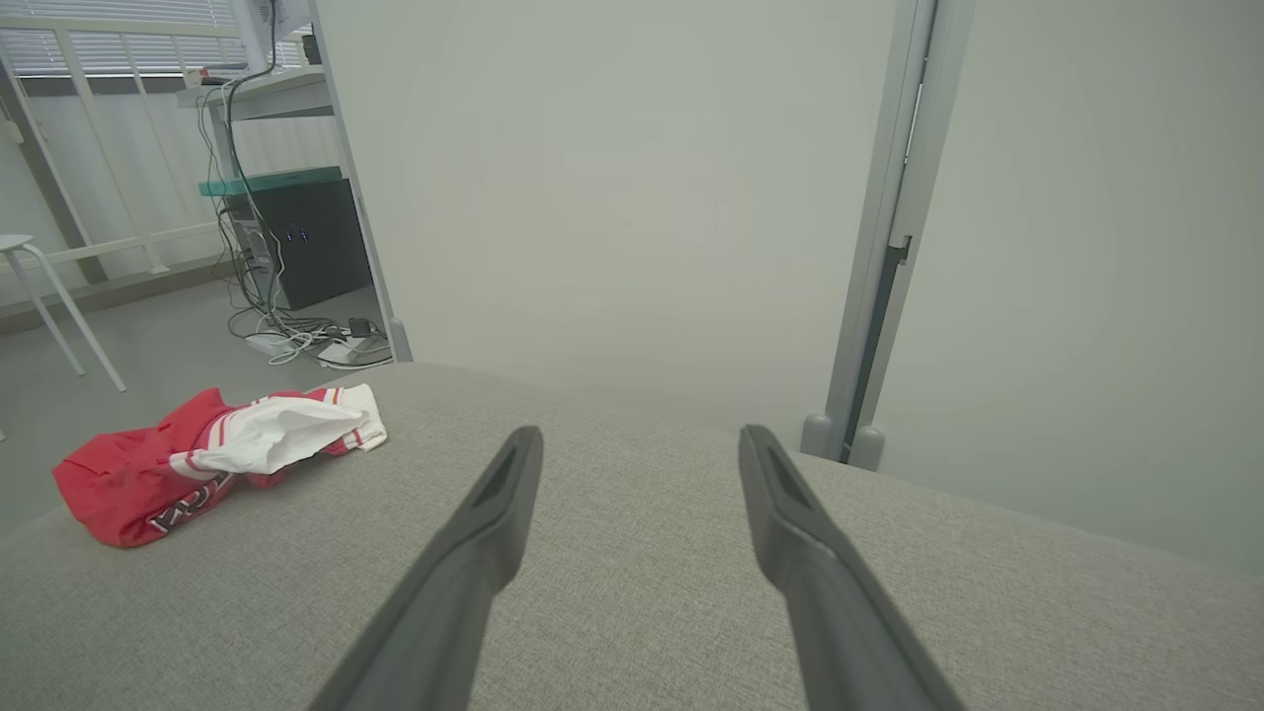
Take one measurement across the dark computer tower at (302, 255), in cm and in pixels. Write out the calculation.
Physical span: about 47.3 cm
Opposite edges: (286, 186), (314, 303)
Span in pixels = sqrt((314 - 286)^2 + (303 - 186)^2) = 120 px
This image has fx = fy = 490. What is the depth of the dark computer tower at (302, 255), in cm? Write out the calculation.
Depth = focal length * physical span / span in pixels = 490 * 47.3 / 120 = 193.1 cm
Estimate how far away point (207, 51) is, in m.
2.394
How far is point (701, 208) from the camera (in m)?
0.676
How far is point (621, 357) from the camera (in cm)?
86.4
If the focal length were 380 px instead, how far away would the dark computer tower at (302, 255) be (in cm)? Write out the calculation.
Depth = focal length * physical span / span in pixels = 380 * 47.3 / 120 = 149.8 cm
